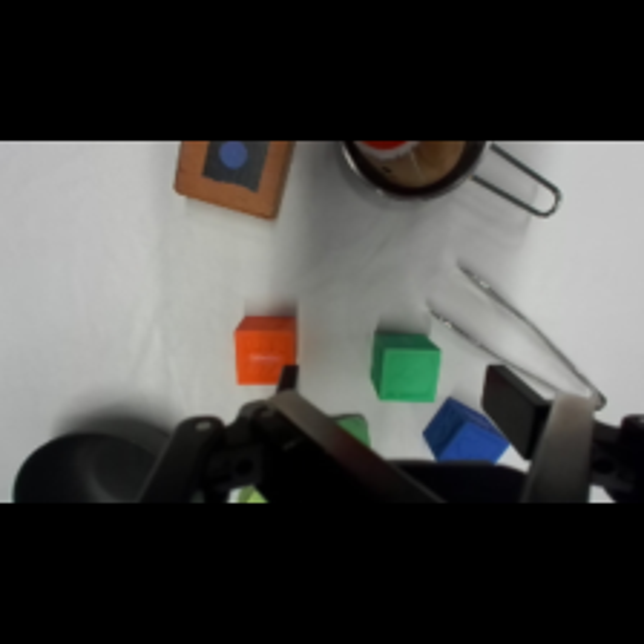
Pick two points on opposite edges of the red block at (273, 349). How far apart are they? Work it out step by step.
Physical size ≈ 5.4 cm
Edge pixels: (237, 349), (294, 349)
Apparent size = 294 − 237 = 57 px
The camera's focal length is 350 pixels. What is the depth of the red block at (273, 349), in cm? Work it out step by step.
Distance = focal length × physical size / apparent size = 350 × 5.4 / 57 = 33.2 cm
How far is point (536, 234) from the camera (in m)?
0.36
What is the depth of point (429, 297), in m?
0.38
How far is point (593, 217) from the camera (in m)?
0.36
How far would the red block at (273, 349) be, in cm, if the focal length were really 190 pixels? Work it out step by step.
Distance = focal length × physical size / apparent size = 190 × 5.4 / 57 = 18.0 cm
